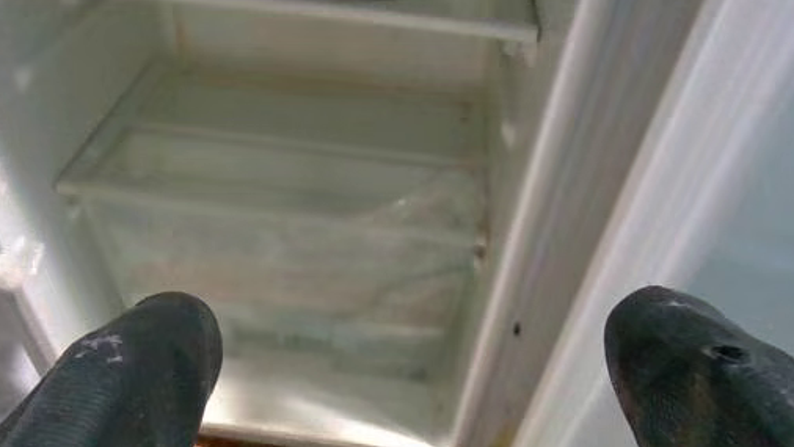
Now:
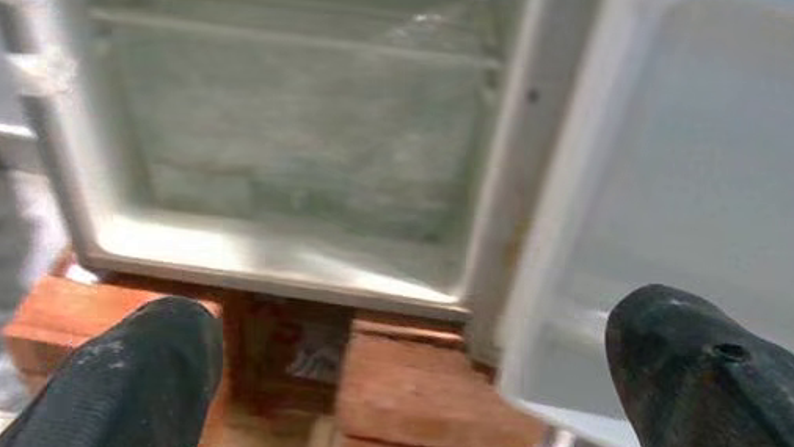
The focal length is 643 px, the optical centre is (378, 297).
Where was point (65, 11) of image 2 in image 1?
[29, 204]
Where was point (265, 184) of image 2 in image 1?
[249, 327]
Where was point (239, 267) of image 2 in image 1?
[223, 419]
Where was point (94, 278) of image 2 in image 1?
hidden
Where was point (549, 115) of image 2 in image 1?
[533, 349]
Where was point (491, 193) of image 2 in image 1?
[478, 377]
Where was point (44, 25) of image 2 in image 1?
[7, 227]
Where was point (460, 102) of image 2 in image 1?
[446, 269]
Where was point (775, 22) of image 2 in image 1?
hidden
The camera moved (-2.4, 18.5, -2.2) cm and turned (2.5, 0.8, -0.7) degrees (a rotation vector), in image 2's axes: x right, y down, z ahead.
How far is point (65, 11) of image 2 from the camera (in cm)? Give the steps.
In image 1: (29, 204)
Lens distortion: small
Corrected for the turn = (29, 204) rotated by (-2.5, -0.8, 0.7) degrees = (20, 228)
Shift in y = 228 - 11 = 217 px
Pixels from centre = 228 - 297 = -69 px
Depth = (focal length * move down - pixels from centre * move ahead) / shift = (643 * 18.5 - (-69) * (-2.2)) / 217 = (11895.5 - 151.8) / 217 = 11743.7 / 217 = 54.1 cm
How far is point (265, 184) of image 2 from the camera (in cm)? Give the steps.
In image 1: (249, 327)
Lens distortion: small
Corrected for the turn = (249, 327) rotated by (-2.5, -0.8, 0.7) degrees = (239, 354)
Shift in y = 354 - 184 = 170 px
Pixels from centre = 354 - 297 = 57 px
Depth = (focal length * move down - pixels from centre * move ahead) / shift = (643 * 18.5 - 57 * (-2.2)) / 170 = (11895.5 - (-125.4)) / 170 = 12020.9 / 170 = 70.7 cm
